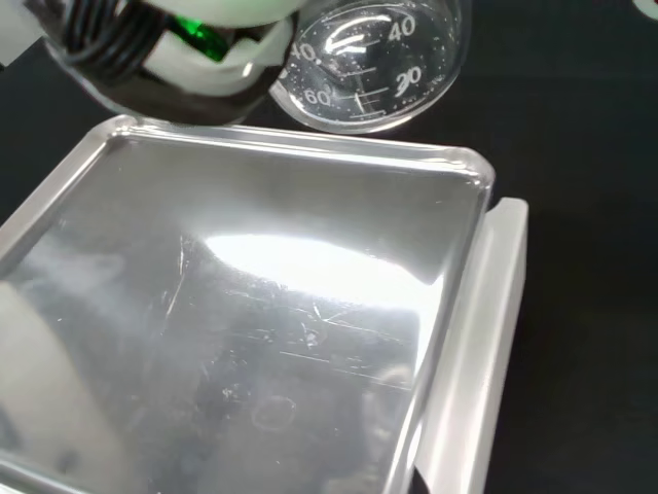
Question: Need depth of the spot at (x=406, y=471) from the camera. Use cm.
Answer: Approximately 16.9 cm.

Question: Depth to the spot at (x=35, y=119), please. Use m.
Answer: Maybe 0.456 m.

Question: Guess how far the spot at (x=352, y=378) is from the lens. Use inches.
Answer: I'd estimate 7.5 in.

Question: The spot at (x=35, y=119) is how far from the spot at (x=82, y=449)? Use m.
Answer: ~0.336 m

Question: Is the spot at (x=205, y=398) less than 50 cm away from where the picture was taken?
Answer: Yes

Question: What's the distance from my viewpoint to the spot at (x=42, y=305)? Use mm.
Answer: Roughly 233 mm from the viewpoint.

